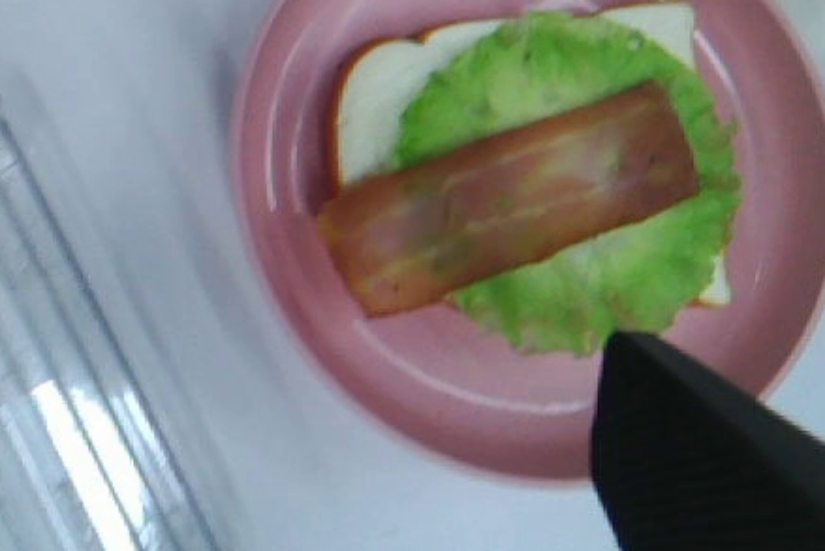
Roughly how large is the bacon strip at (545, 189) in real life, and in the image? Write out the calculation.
True size ≈ 12.1 cm
Edge pixels: (335, 263), (685, 141)
Apparent size = √((685 − 335)² + (263 − 141)²) = 371 px
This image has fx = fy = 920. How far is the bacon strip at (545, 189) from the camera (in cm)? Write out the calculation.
Distance = focal length × true size / apparent size = 920 × 12.1 / 371 = 30.0 cm
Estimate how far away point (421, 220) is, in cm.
29.8
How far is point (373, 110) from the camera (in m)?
0.311
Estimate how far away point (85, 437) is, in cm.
31.4
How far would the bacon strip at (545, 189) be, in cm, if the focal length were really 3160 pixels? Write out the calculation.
Distance = focal length × true size / apparent size = 3160 × 12.1 / 371 = 103.1 cm
